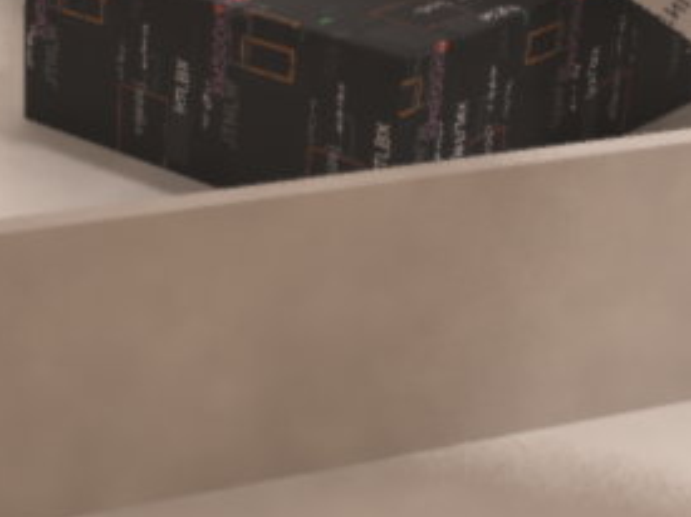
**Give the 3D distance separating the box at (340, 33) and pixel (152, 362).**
175 mm.

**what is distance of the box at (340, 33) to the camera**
604 mm.

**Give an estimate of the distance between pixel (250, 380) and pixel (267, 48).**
171 mm.

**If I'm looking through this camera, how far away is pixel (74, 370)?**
451 mm.

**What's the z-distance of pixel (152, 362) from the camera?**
460 mm.

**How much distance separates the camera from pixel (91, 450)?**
462 mm.

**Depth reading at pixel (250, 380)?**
475 mm.

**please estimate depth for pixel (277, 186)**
464 mm.

